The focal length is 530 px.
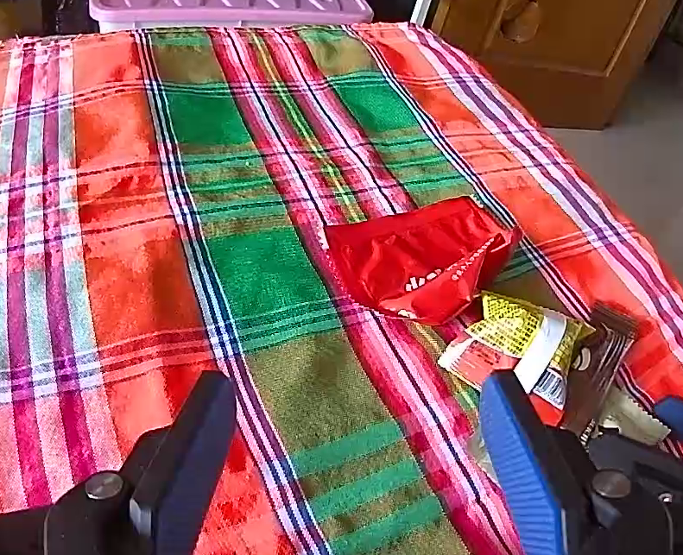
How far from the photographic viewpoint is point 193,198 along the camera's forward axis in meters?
0.233

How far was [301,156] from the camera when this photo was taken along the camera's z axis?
27.1 cm

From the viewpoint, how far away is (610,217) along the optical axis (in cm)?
30.3

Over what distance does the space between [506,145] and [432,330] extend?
0.168 meters

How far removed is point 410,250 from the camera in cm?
24.1

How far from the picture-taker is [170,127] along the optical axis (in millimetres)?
256

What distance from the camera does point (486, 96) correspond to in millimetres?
363

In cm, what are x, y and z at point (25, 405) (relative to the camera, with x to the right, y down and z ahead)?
(-10.6, 4.4, 15.2)

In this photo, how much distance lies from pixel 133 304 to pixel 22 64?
197 mm

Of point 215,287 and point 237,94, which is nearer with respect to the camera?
point 215,287

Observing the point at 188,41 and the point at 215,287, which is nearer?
the point at 215,287

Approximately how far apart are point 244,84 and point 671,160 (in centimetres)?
182.6

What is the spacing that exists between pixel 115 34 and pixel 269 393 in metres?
0.258

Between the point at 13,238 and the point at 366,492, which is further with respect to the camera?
the point at 13,238

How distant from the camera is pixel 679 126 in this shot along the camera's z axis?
188.6 cm

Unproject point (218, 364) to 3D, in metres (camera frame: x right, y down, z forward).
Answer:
(-0.044, 0.031, 0.185)

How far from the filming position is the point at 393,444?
0.179m

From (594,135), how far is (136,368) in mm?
1699

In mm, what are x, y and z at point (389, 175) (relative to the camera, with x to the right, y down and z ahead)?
(26, -54, 278)

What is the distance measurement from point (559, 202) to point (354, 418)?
0.195 meters

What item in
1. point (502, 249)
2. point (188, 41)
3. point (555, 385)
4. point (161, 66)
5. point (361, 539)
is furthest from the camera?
point (188, 41)

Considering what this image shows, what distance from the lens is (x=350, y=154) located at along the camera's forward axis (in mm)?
281

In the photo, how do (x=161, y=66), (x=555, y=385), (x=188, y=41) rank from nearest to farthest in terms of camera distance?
(x=555, y=385), (x=161, y=66), (x=188, y=41)
